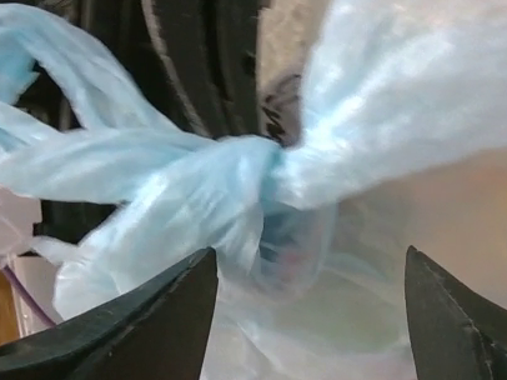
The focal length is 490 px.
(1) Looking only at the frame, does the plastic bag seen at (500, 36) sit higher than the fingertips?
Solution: Yes.
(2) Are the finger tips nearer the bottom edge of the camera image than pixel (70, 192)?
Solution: Yes.
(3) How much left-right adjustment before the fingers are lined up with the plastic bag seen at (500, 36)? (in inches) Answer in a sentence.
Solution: Laterally, the plastic bag seen at (500, 36) lies away from the gripper tips by 2.2 in right.
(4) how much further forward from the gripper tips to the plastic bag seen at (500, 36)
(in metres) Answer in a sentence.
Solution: The forward distance from the fingertips along the tool axis to the plastic bag seen at (500, 36) is 0.049 m.
